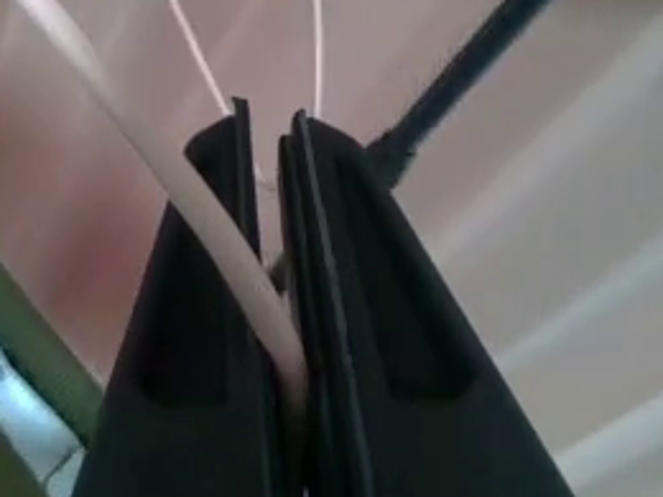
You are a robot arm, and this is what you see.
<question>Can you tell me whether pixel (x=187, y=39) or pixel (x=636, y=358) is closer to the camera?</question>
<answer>pixel (x=187, y=39)</answer>
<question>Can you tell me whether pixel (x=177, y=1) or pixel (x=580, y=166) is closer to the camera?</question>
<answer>pixel (x=177, y=1)</answer>
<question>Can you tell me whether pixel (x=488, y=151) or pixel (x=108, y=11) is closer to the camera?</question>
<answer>pixel (x=108, y=11)</answer>
